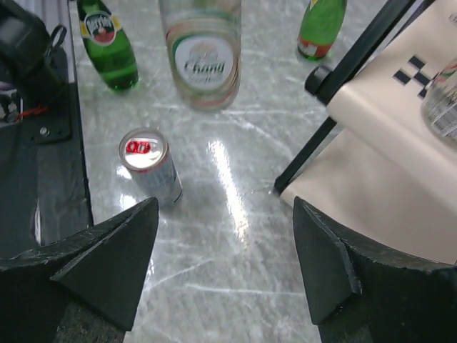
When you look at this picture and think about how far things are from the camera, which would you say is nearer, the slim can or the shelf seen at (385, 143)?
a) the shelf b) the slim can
a) the shelf
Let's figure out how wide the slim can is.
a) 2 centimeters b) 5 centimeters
b) 5 centimeters
